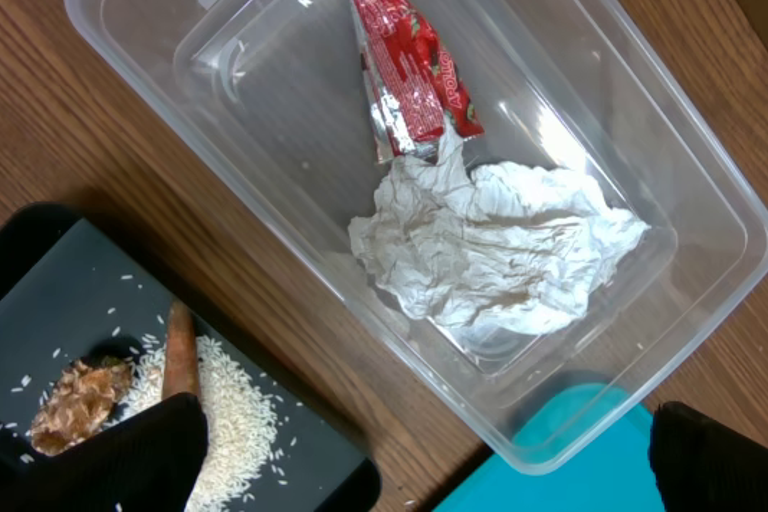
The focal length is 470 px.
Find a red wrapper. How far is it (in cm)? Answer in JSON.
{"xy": [417, 92], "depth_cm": 27.0}
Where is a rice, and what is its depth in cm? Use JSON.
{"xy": [238, 409], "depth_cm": 31.7}
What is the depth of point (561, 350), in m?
0.337
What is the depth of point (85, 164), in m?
0.289
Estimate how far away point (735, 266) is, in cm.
25.0
